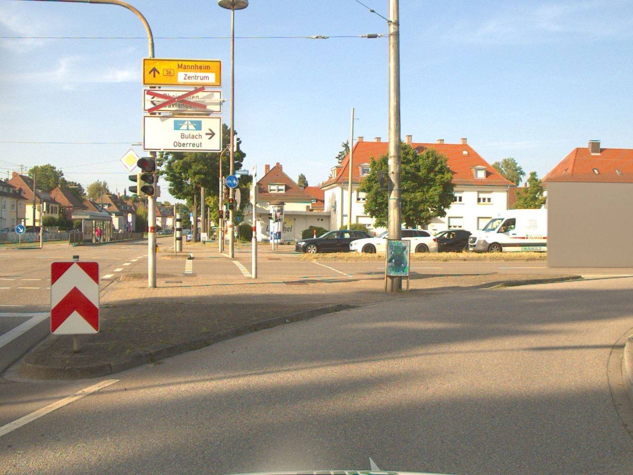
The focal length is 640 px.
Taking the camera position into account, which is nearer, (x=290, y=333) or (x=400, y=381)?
(x=400, y=381)

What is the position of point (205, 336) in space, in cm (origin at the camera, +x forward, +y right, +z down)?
(845, -147, 125)

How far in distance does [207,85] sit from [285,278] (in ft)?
20.7

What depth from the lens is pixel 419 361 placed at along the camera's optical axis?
7712 millimetres

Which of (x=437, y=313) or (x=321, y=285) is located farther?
(x=321, y=285)

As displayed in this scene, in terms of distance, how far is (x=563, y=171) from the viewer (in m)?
78.5

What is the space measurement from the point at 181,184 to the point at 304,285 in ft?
169

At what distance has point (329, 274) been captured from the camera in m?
22.1

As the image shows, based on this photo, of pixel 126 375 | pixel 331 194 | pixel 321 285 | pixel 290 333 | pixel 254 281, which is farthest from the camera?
pixel 331 194

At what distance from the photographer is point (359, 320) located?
1090 centimetres

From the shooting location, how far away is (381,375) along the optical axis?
270 inches

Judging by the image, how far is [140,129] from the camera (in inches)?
627

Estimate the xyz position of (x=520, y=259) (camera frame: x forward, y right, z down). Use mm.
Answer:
(30350, 9679, 968)

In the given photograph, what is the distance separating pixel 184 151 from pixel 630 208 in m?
73.3

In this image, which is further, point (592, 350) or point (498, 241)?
point (498, 241)

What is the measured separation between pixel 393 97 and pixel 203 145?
16.0 ft

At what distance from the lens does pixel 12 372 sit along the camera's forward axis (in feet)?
21.5

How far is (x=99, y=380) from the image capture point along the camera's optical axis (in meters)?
6.44

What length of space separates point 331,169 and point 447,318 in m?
65.6

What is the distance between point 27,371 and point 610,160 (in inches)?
3281

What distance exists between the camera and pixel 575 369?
7.49 metres

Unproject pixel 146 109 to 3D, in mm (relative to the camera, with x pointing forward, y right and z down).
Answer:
(15825, -4234, -3037)

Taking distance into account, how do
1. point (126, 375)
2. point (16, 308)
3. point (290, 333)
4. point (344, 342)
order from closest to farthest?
point (126, 375) → point (344, 342) → point (290, 333) → point (16, 308)
